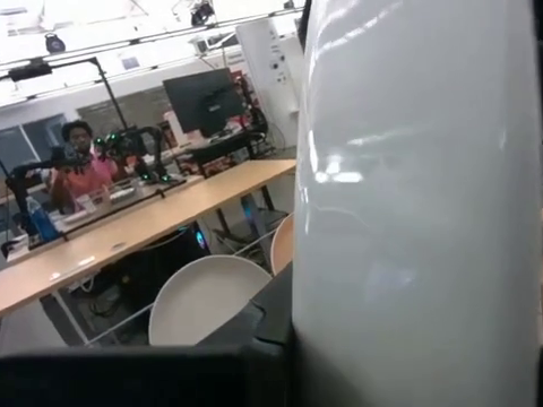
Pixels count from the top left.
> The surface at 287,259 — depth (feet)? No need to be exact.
2 feet
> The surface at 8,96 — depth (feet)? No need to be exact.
11 feet
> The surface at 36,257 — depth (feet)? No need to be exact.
7 feet
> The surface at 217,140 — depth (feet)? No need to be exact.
10 feet
